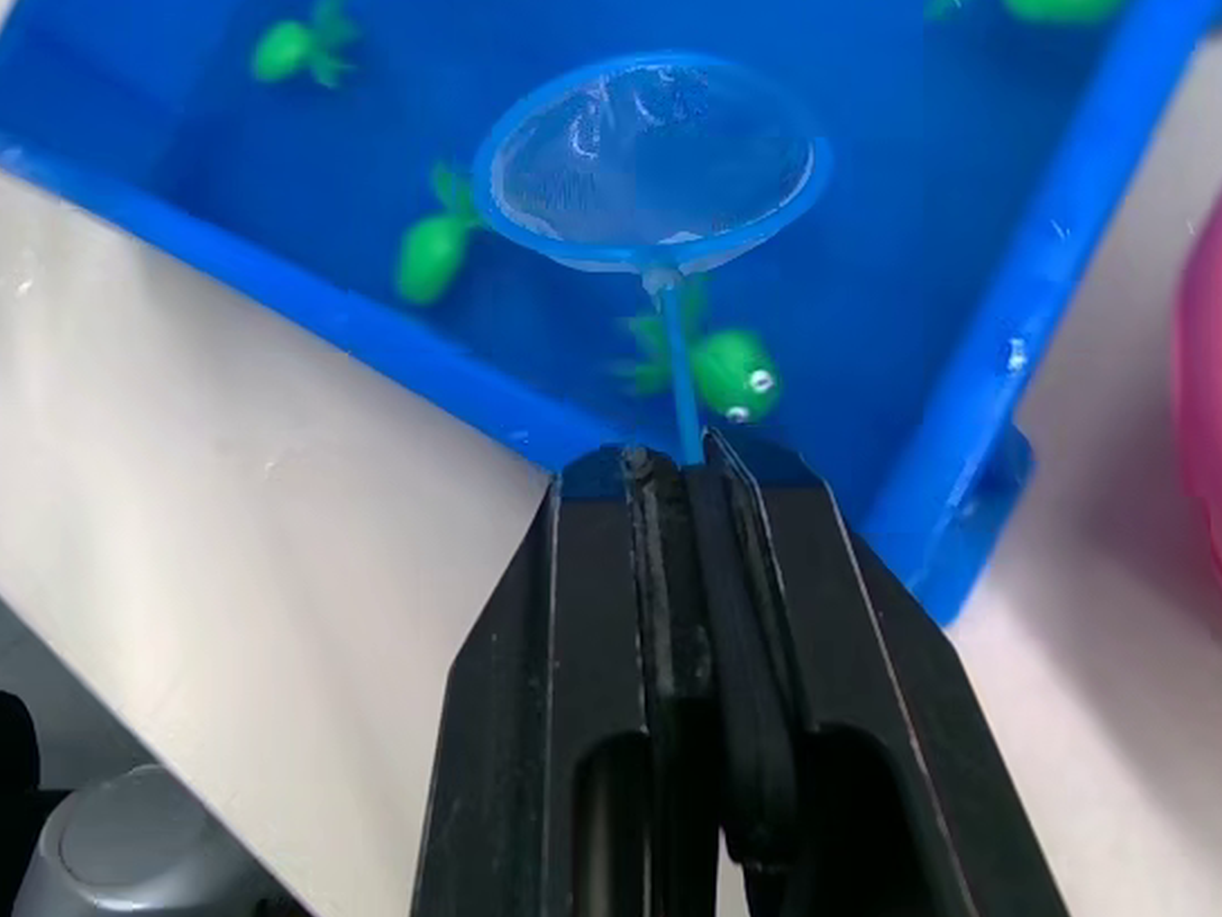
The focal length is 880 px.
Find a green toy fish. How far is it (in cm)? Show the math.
Pixel: (293, 46)
Edge pixels: (264, 80), (353, 27)
Size in the image = √((353 − 264)² + (80 − 27)²) = 104 px
Physical size ≈ 3.2 cm
Distance = focal length × physical size / size in the image = 880 × 3.2 / 104 = 27.1 cm
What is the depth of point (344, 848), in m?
0.238
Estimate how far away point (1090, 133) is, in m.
0.129
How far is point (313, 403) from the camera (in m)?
0.269
